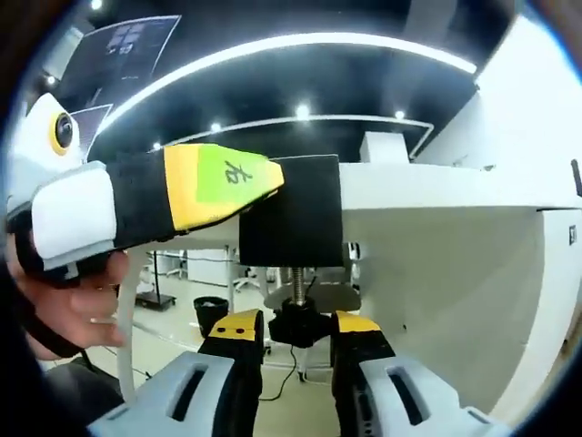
**In the actual world, the black knob at pixel [296, 323] is how far from the white desk at pixel [428, 191]?**
~99 mm

**Taking 70 mm as the threshold, is the black clamp fixture at pixel [291, 224] beyond it from the camera? True or false?**
True

**How distant is the point at [183, 106] from the black clamp fixture at pixel [291, 224]?**
~3518 mm

**Which has the larger depth value, the point at [151, 144] or the black knob at pixel [296, 323]?**
The point at [151, 144]

**Estimate how far from the lens the white desk at pixel [428, 191] is.**
~85 mm

**Does the point at [306, 212] or the point at [347, 112] sit farther from the camera?**
The point at [347, 112]

**What's the camera's distance to the point at [386, 217]?**
~106 mm

**depth check: the point at [183, 106] beyond the point at [144, 139]? True or false?**
False

